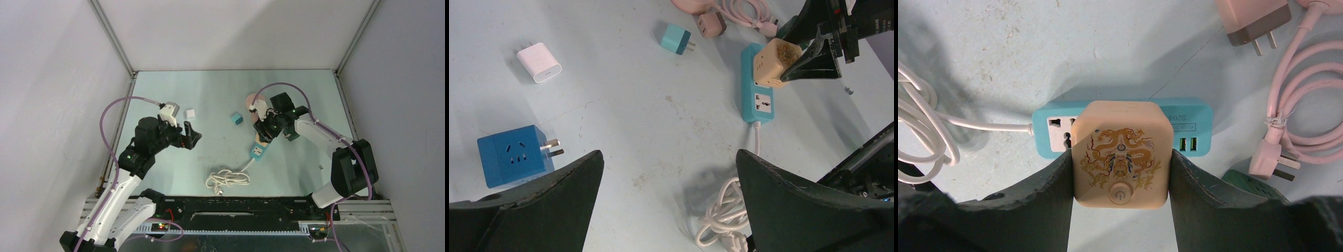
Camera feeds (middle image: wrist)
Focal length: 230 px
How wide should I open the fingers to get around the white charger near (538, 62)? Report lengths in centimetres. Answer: 4.1 cm
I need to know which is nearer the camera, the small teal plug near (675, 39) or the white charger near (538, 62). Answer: the white charger
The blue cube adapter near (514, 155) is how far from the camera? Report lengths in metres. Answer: 0.255 m
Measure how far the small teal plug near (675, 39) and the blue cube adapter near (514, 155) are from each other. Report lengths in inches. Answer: 11.8 in
